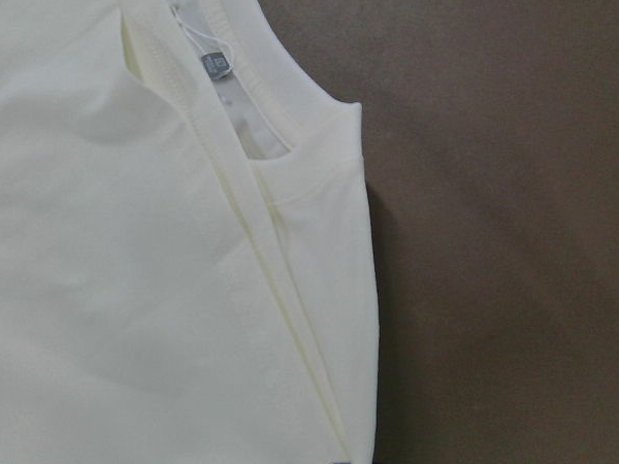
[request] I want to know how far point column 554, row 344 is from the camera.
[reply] From the viewpoint of this photo, point column 554, row 344 is 0.196 metres away.
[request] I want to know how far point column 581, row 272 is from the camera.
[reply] From the viewpoint of this photo, point column 581, row 272 is 0.198 metres away.
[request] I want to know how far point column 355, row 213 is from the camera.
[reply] From the viewpoint of this photo, point column 355, row 213 is 0.210 metres away.
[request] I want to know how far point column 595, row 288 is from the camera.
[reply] From the viewpoint of this photo, point column 595, row 288 is 0.196 metres away.
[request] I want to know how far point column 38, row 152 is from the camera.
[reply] From the viewpoint of this photo, point column 38, row 152 is 0.265 metres away.
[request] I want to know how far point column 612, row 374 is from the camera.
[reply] From the viewpoint of this photo, point column 612, row 374 is 0.191 metres away.
